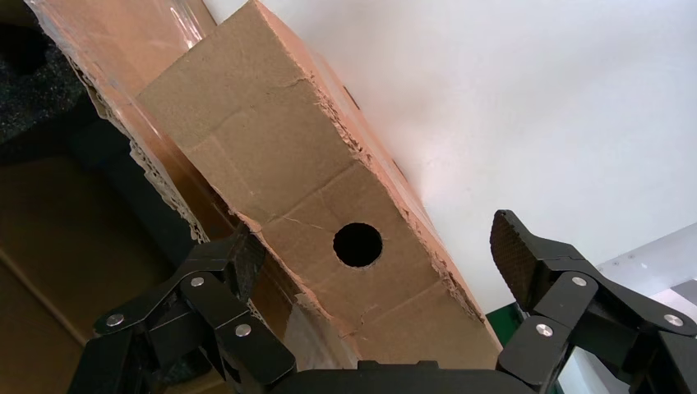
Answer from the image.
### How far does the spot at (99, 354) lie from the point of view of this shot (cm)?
8.2

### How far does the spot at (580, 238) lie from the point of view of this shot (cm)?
40.7

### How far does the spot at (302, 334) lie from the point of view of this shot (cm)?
22.2

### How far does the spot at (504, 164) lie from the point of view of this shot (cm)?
37.3

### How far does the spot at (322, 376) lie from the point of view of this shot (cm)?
7.2

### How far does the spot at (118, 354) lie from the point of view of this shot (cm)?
8.1

